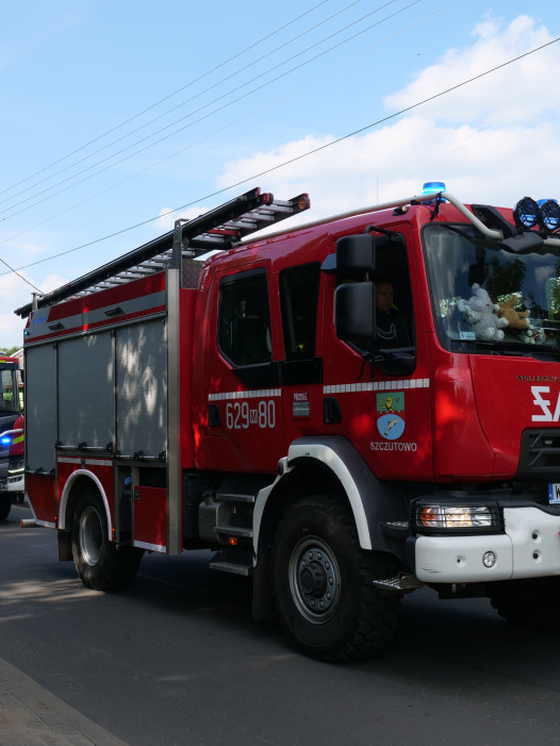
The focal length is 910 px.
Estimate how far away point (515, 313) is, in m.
5.625
